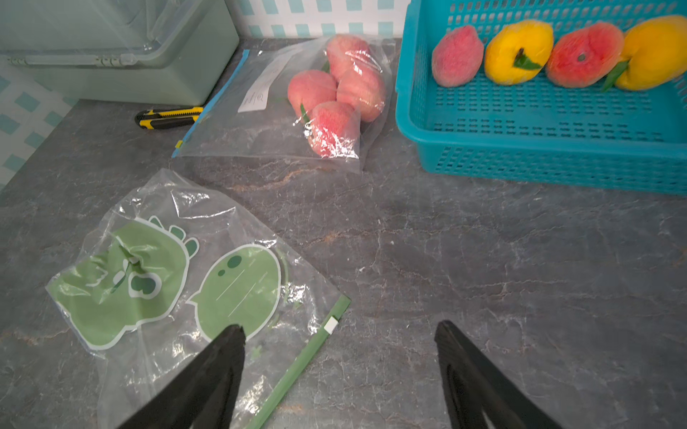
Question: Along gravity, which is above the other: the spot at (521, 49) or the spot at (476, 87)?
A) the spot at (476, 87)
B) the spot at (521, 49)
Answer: B) the spot at (521, 49)

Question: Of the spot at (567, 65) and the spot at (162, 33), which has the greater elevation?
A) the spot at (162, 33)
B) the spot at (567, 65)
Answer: A) the spot at (162, 33)

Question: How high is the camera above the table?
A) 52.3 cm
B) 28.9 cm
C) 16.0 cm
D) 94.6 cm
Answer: B) 28.9 cm

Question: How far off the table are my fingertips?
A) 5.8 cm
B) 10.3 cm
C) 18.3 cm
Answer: C) 18.3 cm

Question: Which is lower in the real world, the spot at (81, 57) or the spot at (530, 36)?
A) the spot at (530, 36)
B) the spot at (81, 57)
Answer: A) the spot at (530, 36)

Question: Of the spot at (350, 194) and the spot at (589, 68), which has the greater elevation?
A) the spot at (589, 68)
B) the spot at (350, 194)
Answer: A) the spot at (589, 68)

